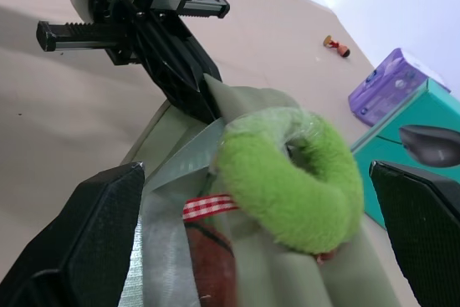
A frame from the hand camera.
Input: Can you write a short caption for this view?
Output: A fuzzy green ring rests on grey-green fabric in front of two black gripper fingers.
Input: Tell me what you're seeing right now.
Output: I see a fluffy green ring and a red-and-white checked strip on drab fabric between my gripper fingers, with a black mechanical device behind them and purple and teal objects off to the right.
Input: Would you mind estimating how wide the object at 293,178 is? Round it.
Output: 2 inches
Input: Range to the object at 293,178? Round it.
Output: 4 inches
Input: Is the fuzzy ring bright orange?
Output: No, the fuzzy ring is green.
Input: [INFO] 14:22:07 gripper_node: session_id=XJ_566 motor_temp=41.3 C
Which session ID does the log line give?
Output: XJ_566
